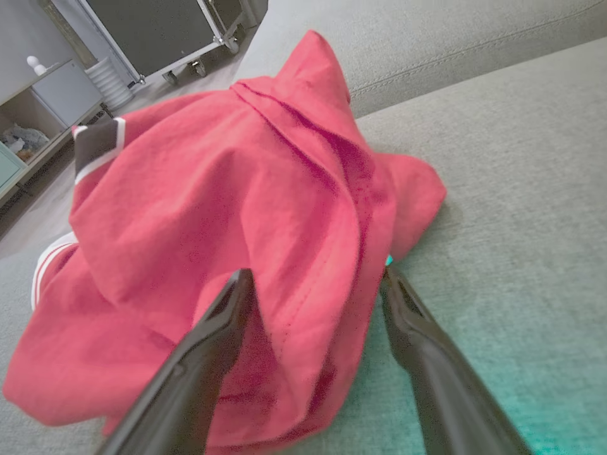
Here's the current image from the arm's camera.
### Identify the one closer to the camera: the spot at pixel (304, 230) or the spot at pixel (6, 359). Answer in a sentence.
I'd say the spot at pixel (304, 230).

### Tell me how far it is between the spot at pixel (599, 416) and the spot at pixel (3, 80). No need to be exact. Tell me briefly.
320 centimetres

### Which is farther away in this picture, the spot at pixel (3, 80) or the spot at pixel (163, 157)? Answer in a sentence.
The spot at pixel (3, 80) lies farther out.

### Between the spot at pixel (458, 36) and the spot at pixel (21, 297), what's closest to the camera? Tell me briefly.
the spot at pixel (21, 297)

### Camera-to-spot at pixel (599, 416) range? No need to be exact. Answer in a sentence.
Its depth is about 7 centimetres.

